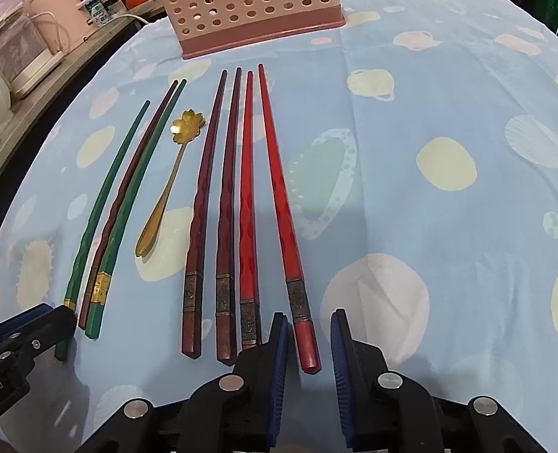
the spot at (412, 187) distance to camera	14.4 cm
viewer distance to the spot at (308, 434)	9.8 cm
depth of the spot at (197, 202)	17.3 cm
far object the spot at (249, 116) vs the spot at (472, 378)	The spot at (249, 116)
estimated depth of the spot at (72, 107)	36.2 cm
depth of the spot at (44, 242)	21.1 cm
